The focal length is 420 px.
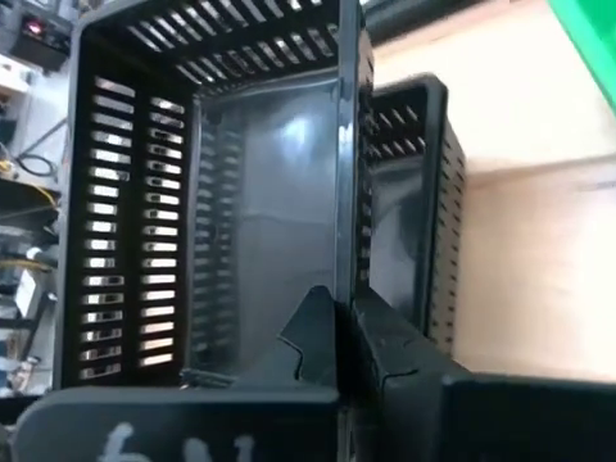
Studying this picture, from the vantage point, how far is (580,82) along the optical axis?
0.629 feet

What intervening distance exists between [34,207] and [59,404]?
11.764ft

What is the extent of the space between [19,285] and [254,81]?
3.638 metres

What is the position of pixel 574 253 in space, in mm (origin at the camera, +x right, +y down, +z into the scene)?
(113, 10, 181)

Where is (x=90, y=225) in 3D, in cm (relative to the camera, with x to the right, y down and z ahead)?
(-8.8, -0.2, 16.3)

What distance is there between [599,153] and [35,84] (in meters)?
4.438

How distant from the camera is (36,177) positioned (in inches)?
128.65

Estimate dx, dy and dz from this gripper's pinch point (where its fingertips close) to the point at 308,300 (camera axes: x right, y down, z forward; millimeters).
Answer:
(-5, -3, -15)

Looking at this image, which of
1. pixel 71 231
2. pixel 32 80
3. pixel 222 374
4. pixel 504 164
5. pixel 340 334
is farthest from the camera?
pixel 32 80

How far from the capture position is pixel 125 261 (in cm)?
17.5

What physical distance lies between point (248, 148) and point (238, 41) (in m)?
0.043

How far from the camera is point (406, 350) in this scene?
0.230ft

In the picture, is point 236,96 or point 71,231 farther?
point 236,96

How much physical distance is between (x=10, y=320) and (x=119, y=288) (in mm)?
3512

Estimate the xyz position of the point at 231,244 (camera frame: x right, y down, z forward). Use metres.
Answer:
(-0.034, 0.006, 0.182)

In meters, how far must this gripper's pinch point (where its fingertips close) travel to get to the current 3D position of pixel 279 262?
0.062

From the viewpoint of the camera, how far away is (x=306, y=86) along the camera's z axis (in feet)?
0.555

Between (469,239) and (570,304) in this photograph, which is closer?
(570,304)

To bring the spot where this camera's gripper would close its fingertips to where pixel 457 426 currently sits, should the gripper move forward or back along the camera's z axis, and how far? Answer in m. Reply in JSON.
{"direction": "back", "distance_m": 0.068}

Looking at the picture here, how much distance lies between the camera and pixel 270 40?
0.156 m

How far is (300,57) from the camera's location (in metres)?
0.161

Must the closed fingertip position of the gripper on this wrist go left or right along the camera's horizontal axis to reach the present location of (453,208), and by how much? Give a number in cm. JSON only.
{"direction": "right", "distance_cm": 6.1}

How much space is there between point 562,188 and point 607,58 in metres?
0.073

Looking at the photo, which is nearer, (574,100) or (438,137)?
(438,137)

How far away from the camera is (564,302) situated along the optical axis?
0.592 feet

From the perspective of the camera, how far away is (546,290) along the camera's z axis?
186 millimetres

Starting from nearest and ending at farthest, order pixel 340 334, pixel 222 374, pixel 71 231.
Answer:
pixel 340 334 < pixel 71 231 < pixel 222 374
